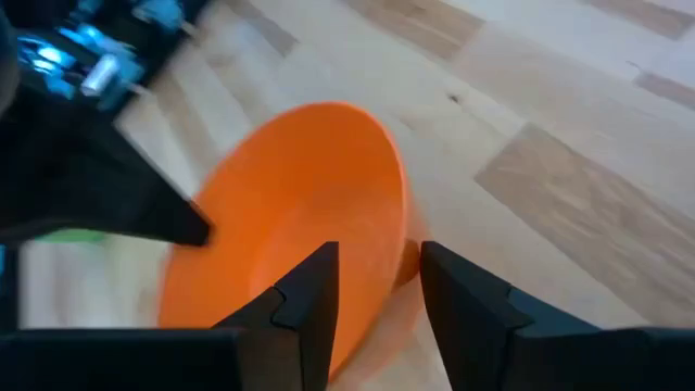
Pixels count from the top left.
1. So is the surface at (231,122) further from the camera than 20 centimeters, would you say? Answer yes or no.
yes
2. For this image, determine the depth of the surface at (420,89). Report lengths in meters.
Looks like 0.248 meters.
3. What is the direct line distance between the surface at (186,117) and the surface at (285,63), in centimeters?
approx 14.5 centimeters
